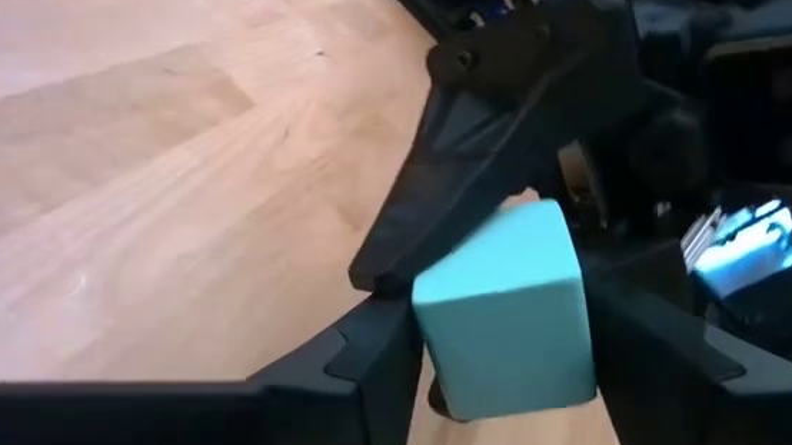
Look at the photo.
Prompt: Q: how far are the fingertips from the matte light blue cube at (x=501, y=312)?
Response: 2.5 cm.

